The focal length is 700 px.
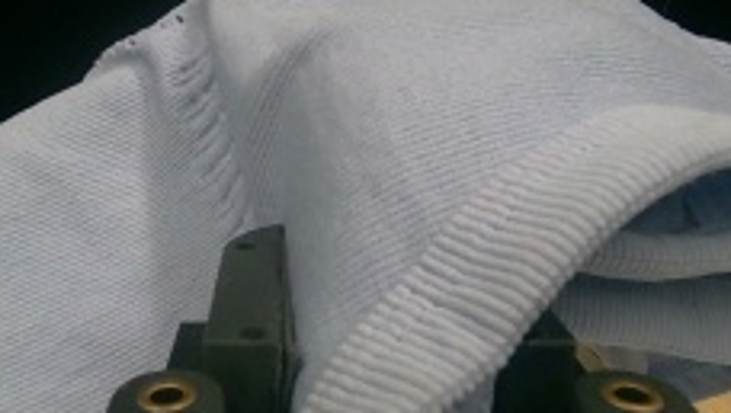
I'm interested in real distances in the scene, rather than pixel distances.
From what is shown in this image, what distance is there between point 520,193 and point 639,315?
48mm

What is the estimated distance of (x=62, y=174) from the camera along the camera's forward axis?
134 millimetres

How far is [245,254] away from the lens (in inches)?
3.67

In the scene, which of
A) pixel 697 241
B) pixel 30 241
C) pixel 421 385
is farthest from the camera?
pixel 30 241

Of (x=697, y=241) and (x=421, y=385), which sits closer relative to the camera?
(x=421, y=385)

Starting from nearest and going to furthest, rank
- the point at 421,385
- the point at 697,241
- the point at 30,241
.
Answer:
1. the point at 421,385
2. the point at 697,241
3. the point at 30,241

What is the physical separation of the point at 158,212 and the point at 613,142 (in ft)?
0.27

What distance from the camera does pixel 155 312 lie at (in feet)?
0.39

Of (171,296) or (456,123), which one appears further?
(171,296)

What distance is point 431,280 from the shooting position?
7.4 centimetres

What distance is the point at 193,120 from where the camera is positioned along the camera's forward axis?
12.9 cm

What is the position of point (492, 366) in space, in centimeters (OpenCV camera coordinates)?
(1.2, 1.6, 7.0)

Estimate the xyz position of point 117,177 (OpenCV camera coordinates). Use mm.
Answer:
(-49, -6, 134)

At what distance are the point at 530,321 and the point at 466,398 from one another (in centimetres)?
1.0

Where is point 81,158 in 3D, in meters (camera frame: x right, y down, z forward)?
(-0.057, -0.010, 0.136)

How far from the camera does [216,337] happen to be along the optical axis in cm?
7.4

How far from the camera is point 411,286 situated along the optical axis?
0.07 meters

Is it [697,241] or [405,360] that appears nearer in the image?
[405,360]

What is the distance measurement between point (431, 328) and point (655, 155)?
31mm

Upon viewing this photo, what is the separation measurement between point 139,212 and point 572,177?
0.273ft

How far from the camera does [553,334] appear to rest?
0.08 metres

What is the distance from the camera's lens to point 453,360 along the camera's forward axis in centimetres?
7.0
